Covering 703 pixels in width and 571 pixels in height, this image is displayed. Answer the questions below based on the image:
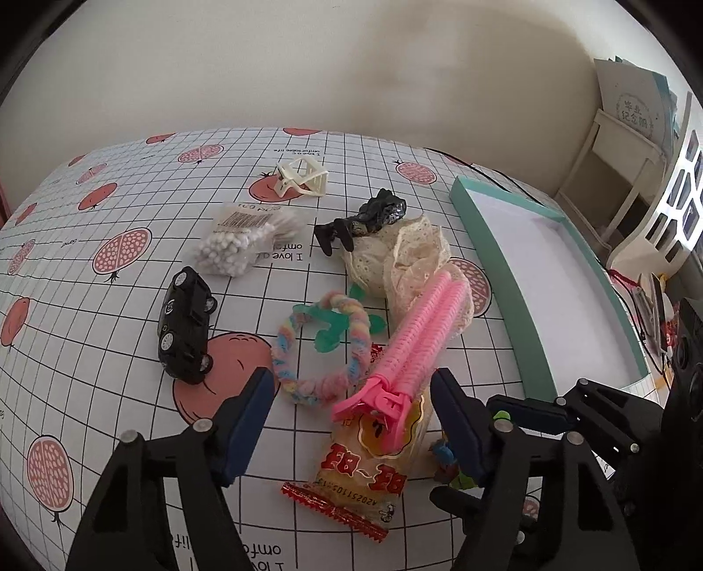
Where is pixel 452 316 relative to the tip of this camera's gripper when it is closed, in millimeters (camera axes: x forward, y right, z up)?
(5, 54, 28)

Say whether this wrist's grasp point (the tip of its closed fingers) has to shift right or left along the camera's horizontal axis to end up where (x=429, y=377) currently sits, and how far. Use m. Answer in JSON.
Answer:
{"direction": "right", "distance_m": 0.037}

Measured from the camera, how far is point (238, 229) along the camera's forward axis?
16.8 centimetres

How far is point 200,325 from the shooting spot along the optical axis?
0.146 meters

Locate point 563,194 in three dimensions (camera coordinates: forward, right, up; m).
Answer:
(0.492, 0.549, 0.279)

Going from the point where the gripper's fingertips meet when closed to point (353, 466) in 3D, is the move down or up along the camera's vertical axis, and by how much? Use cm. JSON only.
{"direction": "down", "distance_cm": 3.9}

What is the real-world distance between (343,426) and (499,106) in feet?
2.056

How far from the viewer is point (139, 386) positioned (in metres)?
0.125

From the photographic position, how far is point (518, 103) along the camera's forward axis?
1.217 ft

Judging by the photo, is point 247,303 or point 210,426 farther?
point 247,303

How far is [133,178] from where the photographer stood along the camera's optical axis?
0.856ft

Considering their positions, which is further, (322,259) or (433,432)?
(322,259)

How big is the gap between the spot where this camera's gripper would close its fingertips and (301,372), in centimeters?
3.9

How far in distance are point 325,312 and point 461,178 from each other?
26.5 cm

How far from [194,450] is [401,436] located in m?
0.075

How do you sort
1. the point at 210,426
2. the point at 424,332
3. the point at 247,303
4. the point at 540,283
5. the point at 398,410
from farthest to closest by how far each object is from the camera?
the point at 540,283, the point at 247,303, the point at 424,332, the point at 398,410, the point at 210,426

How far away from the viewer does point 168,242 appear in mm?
199

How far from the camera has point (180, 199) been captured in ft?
0.783

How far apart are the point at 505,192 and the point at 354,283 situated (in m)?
0.283

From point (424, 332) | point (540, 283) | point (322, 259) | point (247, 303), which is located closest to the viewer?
point (424, 332)

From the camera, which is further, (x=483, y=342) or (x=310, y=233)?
(x=310, y=233)

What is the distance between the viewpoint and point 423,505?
115 millimetres

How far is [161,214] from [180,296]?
158 millimetres

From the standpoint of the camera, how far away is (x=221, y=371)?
0.146 m

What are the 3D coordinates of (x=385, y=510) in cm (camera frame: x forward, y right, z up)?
(9.7, 1.6, -9.6)

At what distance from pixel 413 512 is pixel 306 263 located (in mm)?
188

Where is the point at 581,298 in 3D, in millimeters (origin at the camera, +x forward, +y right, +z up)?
(250, 292, 6)
